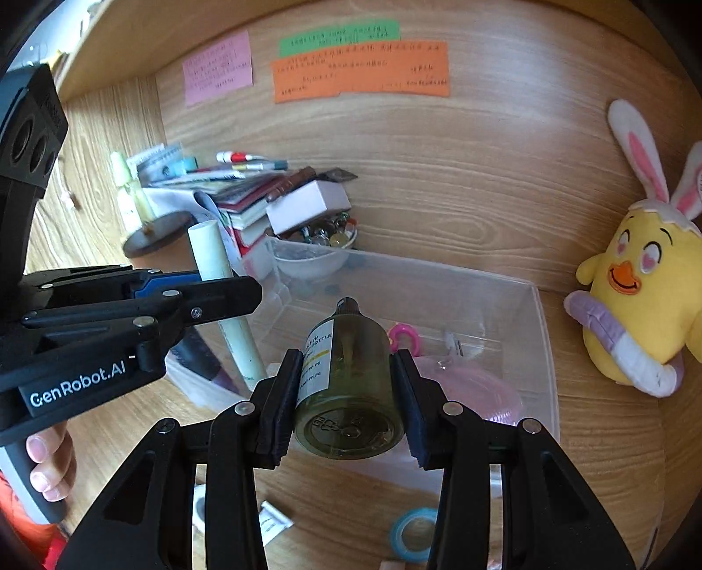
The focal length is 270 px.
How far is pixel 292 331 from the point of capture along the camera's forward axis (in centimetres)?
26.8

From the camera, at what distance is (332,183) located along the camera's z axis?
28.9 centimetres

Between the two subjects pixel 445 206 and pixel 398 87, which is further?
pixel 445 206

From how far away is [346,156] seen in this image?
0.961 feet

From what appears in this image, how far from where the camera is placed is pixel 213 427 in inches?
2.58

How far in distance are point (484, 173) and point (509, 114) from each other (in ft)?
0.244

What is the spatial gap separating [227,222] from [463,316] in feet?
0.858

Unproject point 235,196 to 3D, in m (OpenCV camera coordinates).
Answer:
(-0.120, -0.102, 0.262)

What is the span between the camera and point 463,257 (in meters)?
0.310

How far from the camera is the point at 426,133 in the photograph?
24.2cm

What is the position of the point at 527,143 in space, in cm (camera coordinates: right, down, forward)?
(18.4, -15.1, 20.0)

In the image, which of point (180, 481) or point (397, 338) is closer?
point (180, 481)

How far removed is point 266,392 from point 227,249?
10.19 inches

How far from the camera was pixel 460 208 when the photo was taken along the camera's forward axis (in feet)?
0.910

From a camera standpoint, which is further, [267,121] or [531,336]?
[267,121]

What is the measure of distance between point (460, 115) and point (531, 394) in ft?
0.844

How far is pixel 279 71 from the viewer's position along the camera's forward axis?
9.55 inches

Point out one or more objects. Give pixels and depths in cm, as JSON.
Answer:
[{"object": "rigid spray bottle", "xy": [346, 377], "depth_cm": 8.6}]
